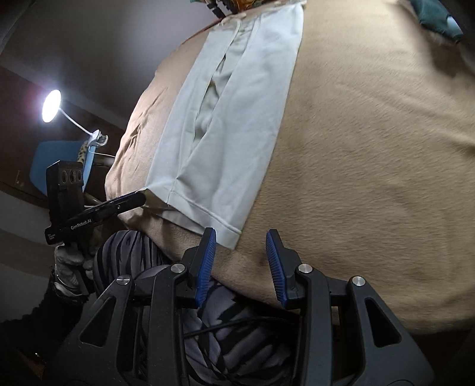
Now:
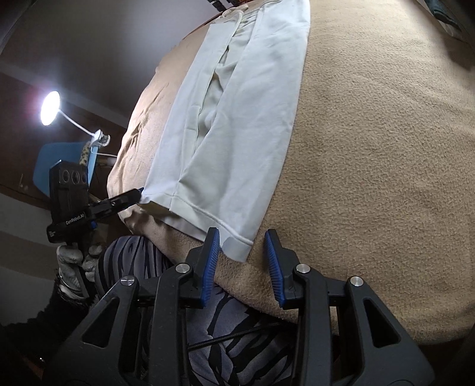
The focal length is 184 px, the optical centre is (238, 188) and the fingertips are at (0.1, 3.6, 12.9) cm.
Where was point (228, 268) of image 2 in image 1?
[219, 256]
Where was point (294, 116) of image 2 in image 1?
[280, 122]
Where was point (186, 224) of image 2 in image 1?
[182, 217]
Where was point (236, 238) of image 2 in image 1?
[226, 227]
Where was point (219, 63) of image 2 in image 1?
[216, 71]
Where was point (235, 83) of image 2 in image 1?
[230, 91]
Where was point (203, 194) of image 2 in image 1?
[198, 190]
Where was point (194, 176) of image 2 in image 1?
[191, 174]
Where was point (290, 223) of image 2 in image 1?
[274, 215]
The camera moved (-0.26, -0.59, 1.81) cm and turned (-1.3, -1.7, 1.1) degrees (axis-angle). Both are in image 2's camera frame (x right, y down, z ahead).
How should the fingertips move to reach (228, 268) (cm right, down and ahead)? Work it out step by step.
In image 1: (219, 256)
Lens distortion: small
With the camera's turn undone = (219, 256) rotated by (1.3, 1.7, -1.1) degrees = (226, 251)
Disparity in y = 251 − 268 = -17 px
Pixels from centre = 251 − 188 = 63 px
Depth = (focal length × move down − pixels from centre × move ahead) ÷ disparity = (184 × (-0.59) − 63 × 1.81) ÷ (-17) = (-108.56 − 114.03) ÷ (-17) = -222.59 ÷ (-17) = 13.1 cm
Right of the camera ≈ -0.8 cm
Down from the camera ≈ 6.1 cm
Offset = (right, down, depth) − fingertips = (-0.8, 6.1, 13.1) − (0.1, 3.6, 12.9) = (-0.9, 2.5, 0.2) cm
Between the fingers? no
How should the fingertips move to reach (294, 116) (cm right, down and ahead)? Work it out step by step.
In image 1: (280, 122)
Lens distortion: small
With the camera's turn undone = (280, 122) rotated by (1.3, 1.7, -1.1) degrees = (285, 116)
Disparity in x = 285 − 294 = -9 px, too small to triangulate
Depth ≈ 12.7 cm
Right of the camera ≈ 4.3 cm
Down from the camera ≈ -5.4 cm
Offset = (right, down, depth) − fingertips = (4.3, -5.4, 12.7) − (0.1, 3.6, 12.9) = (4.2, -9.0, -0.2) cm
Between the fingers? no
